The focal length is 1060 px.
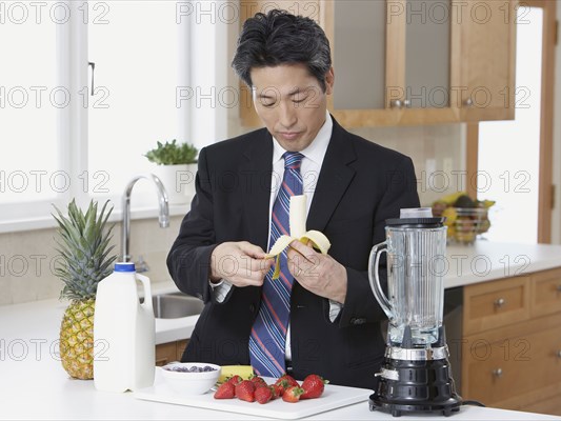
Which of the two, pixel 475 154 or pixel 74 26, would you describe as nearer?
pixel 74 26

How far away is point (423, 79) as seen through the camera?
4.42 metres

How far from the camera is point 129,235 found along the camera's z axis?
3.61m

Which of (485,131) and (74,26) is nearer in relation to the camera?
(74,26)

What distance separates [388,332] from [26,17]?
202 centimetres

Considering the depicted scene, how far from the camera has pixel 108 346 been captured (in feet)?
7.08

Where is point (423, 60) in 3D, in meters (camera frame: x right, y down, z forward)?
(0.60, -0.63, 4.41)

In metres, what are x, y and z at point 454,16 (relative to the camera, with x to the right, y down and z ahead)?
(0.74, -0.83, 4.52)

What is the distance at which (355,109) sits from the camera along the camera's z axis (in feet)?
13.5

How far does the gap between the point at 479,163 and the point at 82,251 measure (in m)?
3.52

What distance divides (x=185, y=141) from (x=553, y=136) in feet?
8.29

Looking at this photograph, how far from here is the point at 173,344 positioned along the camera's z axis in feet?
10.1

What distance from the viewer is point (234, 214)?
243 cm

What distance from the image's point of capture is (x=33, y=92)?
3.58 m

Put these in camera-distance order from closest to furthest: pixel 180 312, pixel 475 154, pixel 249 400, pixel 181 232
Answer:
pixel 249 400, pixel 181 232, pixel 180 312, pixel 475 154

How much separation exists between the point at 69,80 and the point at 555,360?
7.43 ft

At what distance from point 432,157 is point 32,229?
87.7 inches

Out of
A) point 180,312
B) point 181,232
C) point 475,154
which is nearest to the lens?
point 181,232

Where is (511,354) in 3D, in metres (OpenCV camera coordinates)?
(0.89, 0.55, 4.08)

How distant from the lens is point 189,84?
4.17m

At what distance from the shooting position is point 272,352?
2324 millimetres

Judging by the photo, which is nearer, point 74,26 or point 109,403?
point 109,403

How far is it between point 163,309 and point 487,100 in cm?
187
